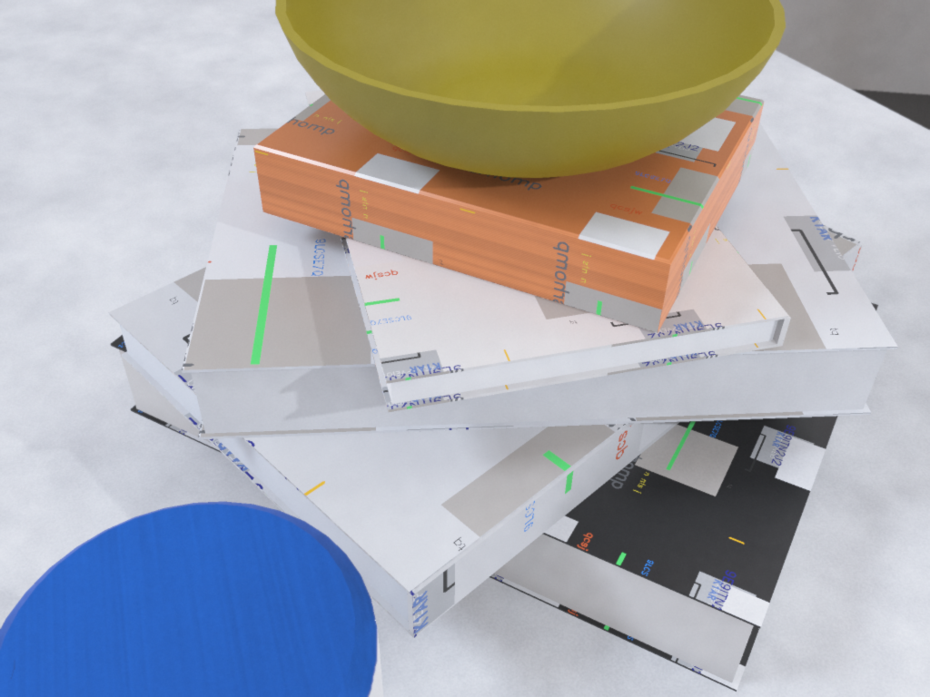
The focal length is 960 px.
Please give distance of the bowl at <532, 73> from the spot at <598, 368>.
About 11.6 centimetres

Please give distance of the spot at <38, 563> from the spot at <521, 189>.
About 20.6 centimetres

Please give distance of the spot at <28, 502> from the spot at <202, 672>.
About 20.3 centimetres

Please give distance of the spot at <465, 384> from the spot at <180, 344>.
About 11.5 centimetres

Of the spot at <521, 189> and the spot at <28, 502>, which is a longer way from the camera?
The spot at <28, 502>

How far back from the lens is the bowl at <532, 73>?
About 32.9 centimetres

